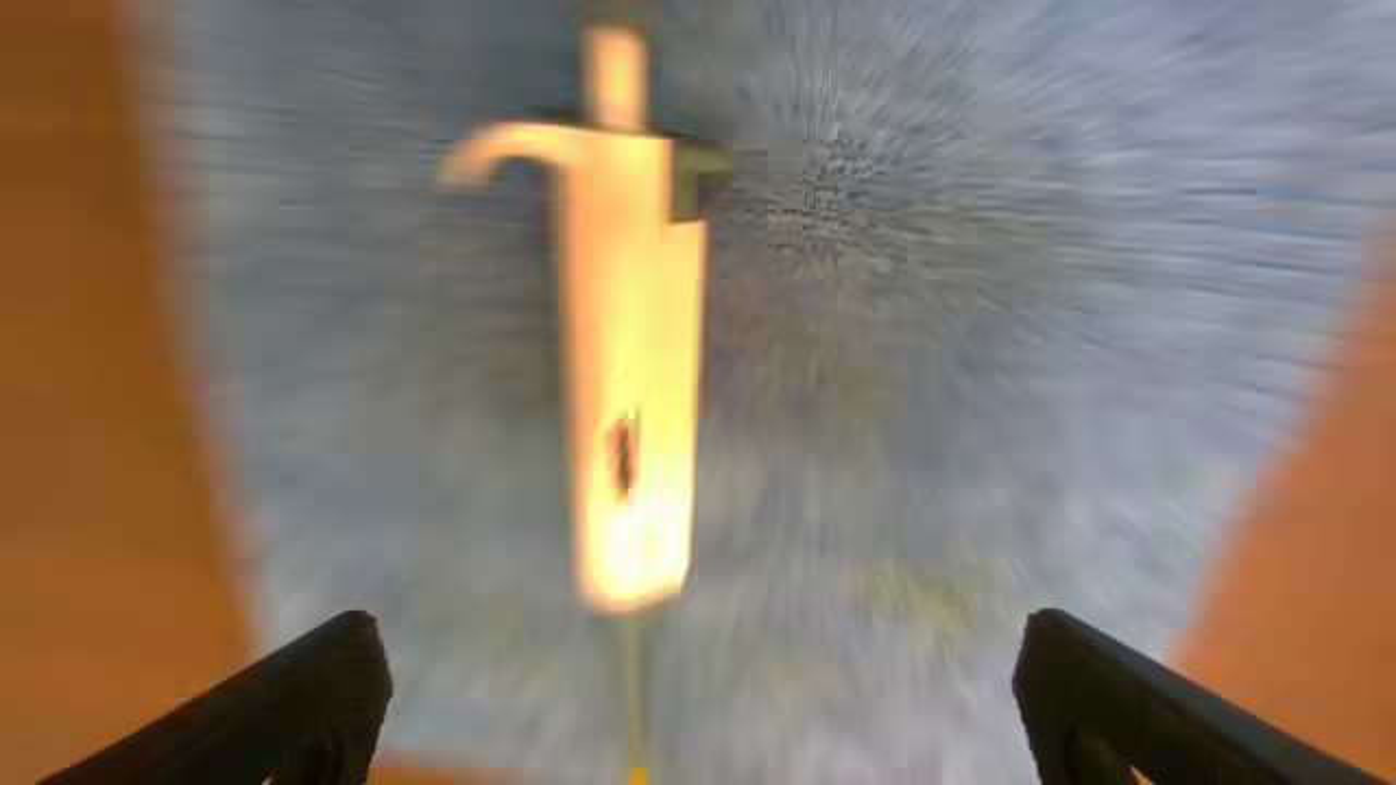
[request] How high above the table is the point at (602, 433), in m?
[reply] Its height is 0.024 meters.
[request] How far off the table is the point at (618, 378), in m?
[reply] Its height is 0.024 meters.
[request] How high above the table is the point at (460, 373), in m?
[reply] It's 0.000 meters up.
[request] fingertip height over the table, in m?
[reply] I'd estimate 0.097 meters.
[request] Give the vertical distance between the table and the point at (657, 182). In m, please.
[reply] It's 0.021 meters up.
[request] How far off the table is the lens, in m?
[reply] The camera is at 0.171 meters.
